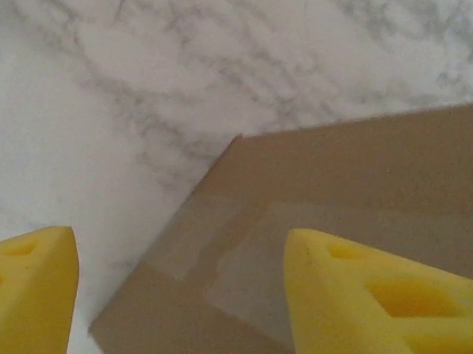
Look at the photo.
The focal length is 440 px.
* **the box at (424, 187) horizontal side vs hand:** Right.
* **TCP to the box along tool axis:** 1.1 in.
